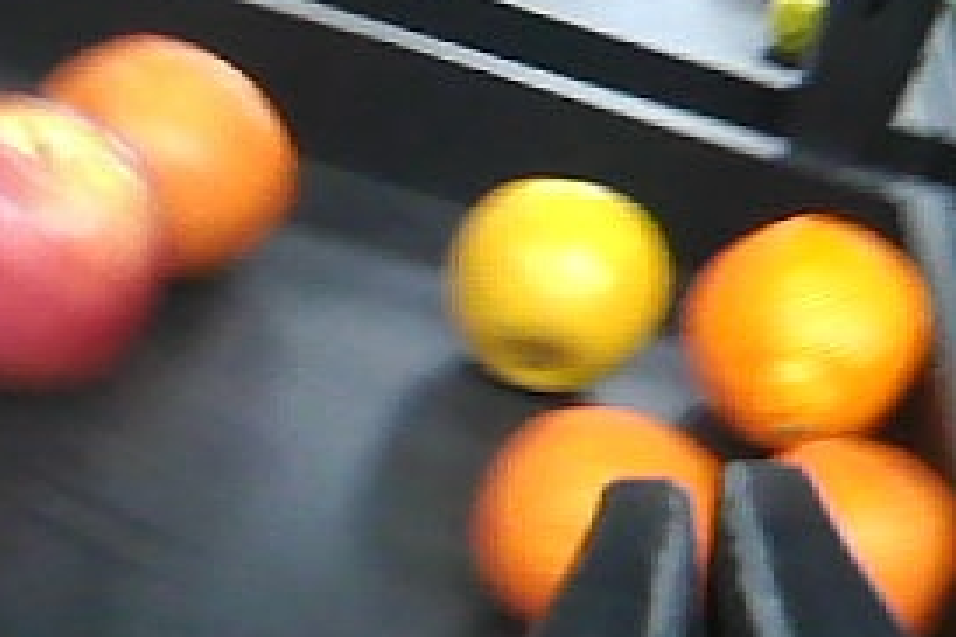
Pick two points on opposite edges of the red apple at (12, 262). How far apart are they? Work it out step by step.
Actual size ≈ 10.1 cm
Edges: (12, 92), (12, 386)
Apparent size = 386 - 92 = 294 px
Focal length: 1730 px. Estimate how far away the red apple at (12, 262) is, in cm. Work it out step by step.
Depth = focal length × actual size / apparent size = 1730 × 10.1 / 294 = 59.4 cm
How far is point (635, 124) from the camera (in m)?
0.822
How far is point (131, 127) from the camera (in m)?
0.639
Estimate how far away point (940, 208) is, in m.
0.841
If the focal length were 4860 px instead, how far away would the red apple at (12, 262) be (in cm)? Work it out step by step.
Depth = focal length × actual size / apparent size = 4860 × 10.1 / 294 = 167.0 cm
